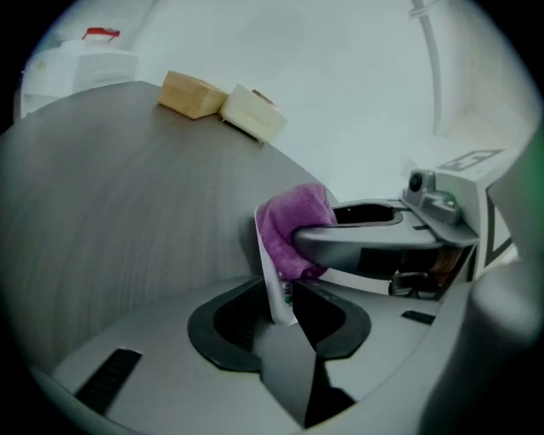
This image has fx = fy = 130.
### How far is the point at x=286, y=162 from the point at x=161, y=273? Measure in cm.
54.2

### The point at x=317, y=273 nearer to the lens than the point at x=327, y=158?
Yes

### what depth is the point at x=183, y=121 at
Measure in cm.
20.6

### Find which of the point at x=161, y=273 and the point at x=249, y=225 lies farther from the camera.
point at x=249, y=225

### Report the depth value at the point at x=286, y=162. Measure in cm.
52.2

